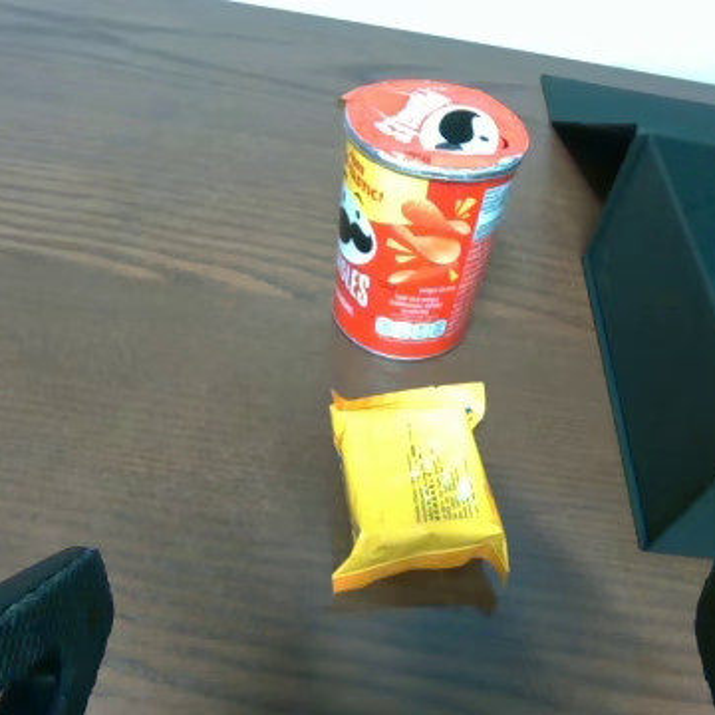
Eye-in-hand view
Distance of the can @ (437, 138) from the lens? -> 240 mm
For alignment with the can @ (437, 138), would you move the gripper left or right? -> right
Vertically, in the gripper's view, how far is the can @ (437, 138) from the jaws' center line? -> 40 mm up
